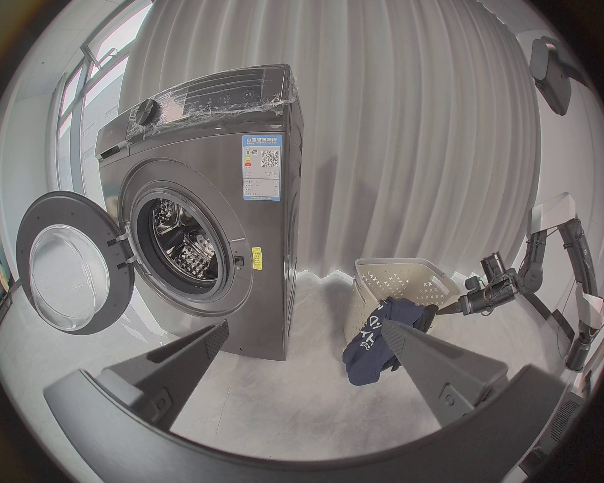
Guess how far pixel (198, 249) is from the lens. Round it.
I'd say 26 inches.
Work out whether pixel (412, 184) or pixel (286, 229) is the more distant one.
Pixel (412, 184), by depth.
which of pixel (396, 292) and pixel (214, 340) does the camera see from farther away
Pixel (396, 292) is the farther one.
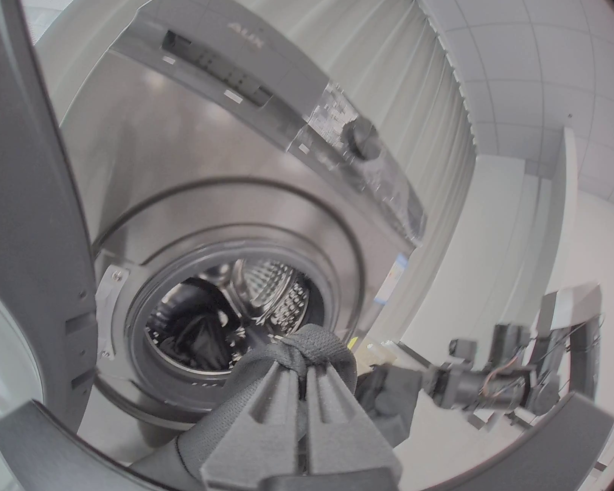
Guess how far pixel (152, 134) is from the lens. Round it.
I'd say 5 inches.
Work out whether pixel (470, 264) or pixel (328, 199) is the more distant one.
Pixel (470, 264), by depth.
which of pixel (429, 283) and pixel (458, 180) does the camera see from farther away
Pixel (429, 283) is the farther one.
